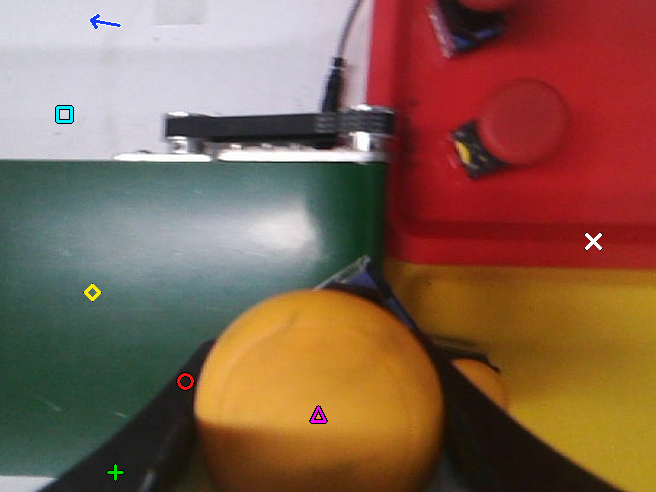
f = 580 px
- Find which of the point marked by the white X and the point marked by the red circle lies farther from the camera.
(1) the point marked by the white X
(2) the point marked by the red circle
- (1)
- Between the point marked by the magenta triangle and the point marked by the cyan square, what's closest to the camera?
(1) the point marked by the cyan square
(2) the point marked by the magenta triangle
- (2)
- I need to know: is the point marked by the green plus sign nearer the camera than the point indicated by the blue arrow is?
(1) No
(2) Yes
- (2)
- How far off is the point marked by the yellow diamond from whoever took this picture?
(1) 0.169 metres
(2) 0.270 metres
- (2)
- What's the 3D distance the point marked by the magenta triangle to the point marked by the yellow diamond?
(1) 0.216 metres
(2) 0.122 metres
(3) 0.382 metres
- (1)
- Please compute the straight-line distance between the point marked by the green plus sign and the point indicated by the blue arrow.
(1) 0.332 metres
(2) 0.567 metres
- (1)
